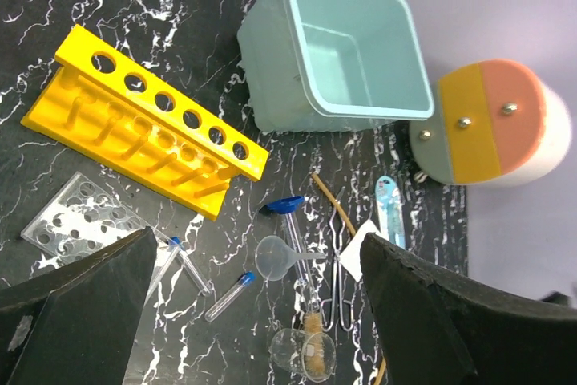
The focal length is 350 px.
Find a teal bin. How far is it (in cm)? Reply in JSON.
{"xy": [336, 76], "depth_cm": 65.7}
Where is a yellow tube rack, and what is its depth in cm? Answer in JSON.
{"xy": [110, 120], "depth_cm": 32.3}
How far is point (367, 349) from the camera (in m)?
0.579
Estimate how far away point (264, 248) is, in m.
0.494
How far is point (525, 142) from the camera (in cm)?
58.4
